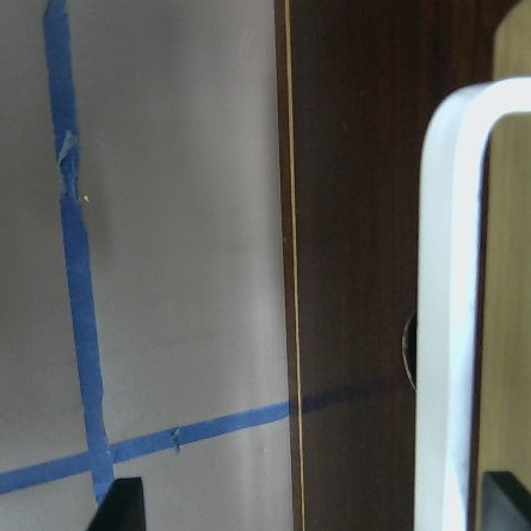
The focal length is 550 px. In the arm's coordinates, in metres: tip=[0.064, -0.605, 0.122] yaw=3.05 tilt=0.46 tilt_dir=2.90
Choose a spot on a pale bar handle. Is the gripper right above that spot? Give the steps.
Pale bar handle: at (448, 334)
Going straight down, the gripper lands at: (176, 365)
Error right in the picture ≈ 0.022 m
Error up in the picture ≈ 0.049 m
Picture right, in the arm's axes = (cos(yaw), sin(yaw)) = (cos(3.05), sin(3.05)) = (-0.996, 0.091)
Picture up, in the arm's axes = (-sin(yaw), cos(yaw)) = (-0.091, -0.996)
Move = error right × picture right + error up × picture up = 0.022 × (-0.996, 0.091) + 0.049 × (-0.091, -0.996) = (-0.026, -0.047) m
Goal = tip + move = (0.064, -0.605) + (-0.026, -0.047) = (0.038, -0.652) m
Length of the move = √((-0.026)² + (-0.047)²) = 0.054 m
Lined up (within 0.02 m)? 0.054 ≥ 0.02, so no
